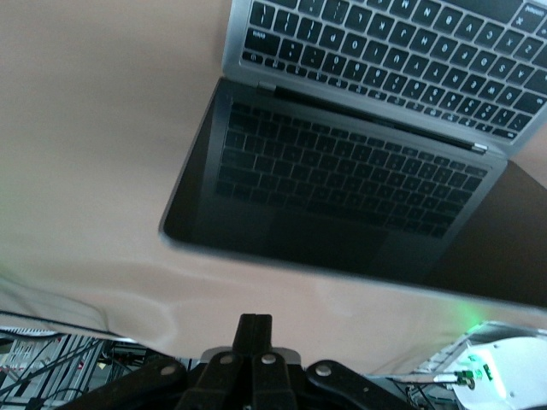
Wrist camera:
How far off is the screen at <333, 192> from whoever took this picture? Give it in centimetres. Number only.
18.7
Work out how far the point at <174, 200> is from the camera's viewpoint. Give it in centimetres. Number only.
14.2
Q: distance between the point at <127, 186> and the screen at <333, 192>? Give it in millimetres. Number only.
263
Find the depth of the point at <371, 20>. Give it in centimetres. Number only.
25.5
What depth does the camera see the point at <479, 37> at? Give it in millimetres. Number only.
262
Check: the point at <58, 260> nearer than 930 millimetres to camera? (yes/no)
Yes
